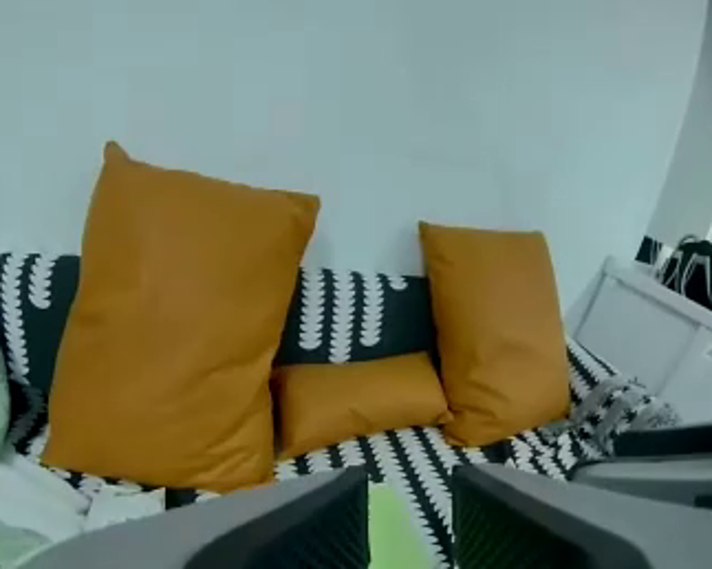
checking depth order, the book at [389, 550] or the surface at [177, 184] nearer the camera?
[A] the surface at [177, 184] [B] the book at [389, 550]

B

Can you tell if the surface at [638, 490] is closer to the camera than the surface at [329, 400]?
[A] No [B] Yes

B

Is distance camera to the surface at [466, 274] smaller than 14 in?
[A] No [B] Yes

A

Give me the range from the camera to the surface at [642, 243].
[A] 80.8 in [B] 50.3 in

B

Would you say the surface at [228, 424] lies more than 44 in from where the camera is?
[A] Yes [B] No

B

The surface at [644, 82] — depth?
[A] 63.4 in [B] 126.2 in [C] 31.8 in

C

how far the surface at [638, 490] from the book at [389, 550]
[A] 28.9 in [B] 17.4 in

B

